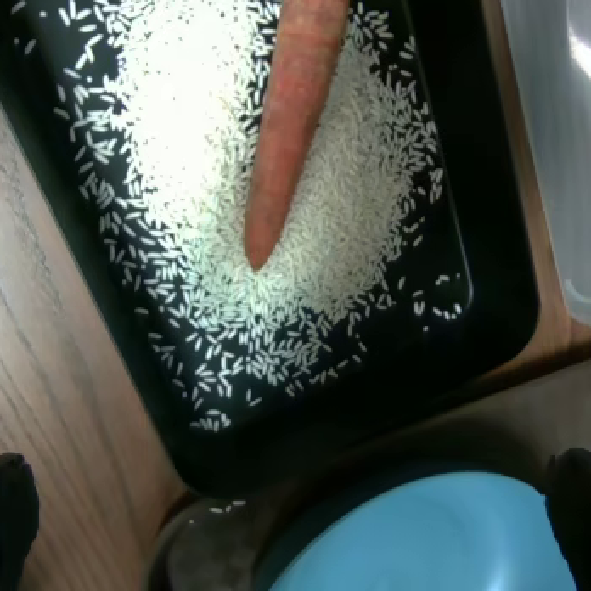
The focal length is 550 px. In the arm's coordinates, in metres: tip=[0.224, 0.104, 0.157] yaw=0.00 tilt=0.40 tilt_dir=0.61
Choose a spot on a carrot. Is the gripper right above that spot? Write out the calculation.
Carrot: pixel (311, 28)
Where the gripper would land: (166, 279)
Gap right in the image ≈ 0.056 m
Gap up in the image ≈ 0.103 m
Image right, in the arm's axes = (cos(yaw), sin(yaw)) = (cos(0.00), sin(0.00)) = (1.000, 0.000)
Image up, in the arm's axes = (-sin(yaw), cos(yaw)) = (0.000, 1.000)
Move = gap right * image right + gap up * image up = 0.056 * (1.000, 0.000) + 0.103 * (0.000, 1.000) = (0.056, 0.103) m
New position = tip + move = (0.224, 0.104) + (0.056, 0.103) = (0.280, 0.207) m
Distance to move = sqrt(0.056^2 + 0.103^2) = 0.117 m
Lined up (within 0.02 m)? 0.117 >= 0.02, so no
